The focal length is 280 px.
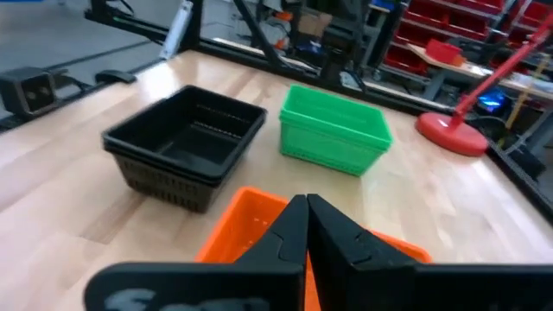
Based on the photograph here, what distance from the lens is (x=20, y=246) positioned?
209mm

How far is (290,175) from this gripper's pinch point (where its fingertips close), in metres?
0.255

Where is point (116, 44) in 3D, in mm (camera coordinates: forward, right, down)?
(2897, -1662, -1173)

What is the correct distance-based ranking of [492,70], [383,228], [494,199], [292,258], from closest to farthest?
[292,258] < [383,228] < [494,199] < [492,70]

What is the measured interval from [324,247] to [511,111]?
418.6 centimetres

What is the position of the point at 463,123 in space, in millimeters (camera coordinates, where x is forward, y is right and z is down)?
(621, 415, -75)

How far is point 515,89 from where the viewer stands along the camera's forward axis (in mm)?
2005

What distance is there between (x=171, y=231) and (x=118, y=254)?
44mm

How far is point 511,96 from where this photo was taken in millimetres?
3119

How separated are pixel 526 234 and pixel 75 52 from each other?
10.567 feet

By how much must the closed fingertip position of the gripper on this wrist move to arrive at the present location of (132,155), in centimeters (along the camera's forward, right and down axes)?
(12.6, -13.1, -2.1)

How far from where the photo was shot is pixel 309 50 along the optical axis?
11.768ft

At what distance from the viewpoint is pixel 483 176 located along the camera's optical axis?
493mm

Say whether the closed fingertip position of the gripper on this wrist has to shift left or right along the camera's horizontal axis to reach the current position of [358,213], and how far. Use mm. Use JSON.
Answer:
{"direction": "right", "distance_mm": 86}

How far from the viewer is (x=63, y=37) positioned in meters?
2.720

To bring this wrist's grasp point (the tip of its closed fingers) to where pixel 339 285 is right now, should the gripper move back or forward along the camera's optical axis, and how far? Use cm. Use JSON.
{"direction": "back", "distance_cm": 4.3}

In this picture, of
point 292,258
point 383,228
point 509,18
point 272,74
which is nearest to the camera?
point 292,258

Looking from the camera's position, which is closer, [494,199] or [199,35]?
[494,199]

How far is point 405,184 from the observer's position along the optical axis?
1.353 feet

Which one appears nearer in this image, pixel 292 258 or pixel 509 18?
pixel 292 258

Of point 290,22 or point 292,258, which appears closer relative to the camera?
point 292,258

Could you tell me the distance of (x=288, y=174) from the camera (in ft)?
1.189

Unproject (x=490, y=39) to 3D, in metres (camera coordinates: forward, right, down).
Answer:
(3.222, 2.466, -1.367)

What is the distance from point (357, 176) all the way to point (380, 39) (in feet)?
11.631

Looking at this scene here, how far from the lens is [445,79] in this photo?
2.331 metres

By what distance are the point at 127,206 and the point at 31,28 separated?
141.28 inches

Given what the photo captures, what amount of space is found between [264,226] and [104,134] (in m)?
0.155
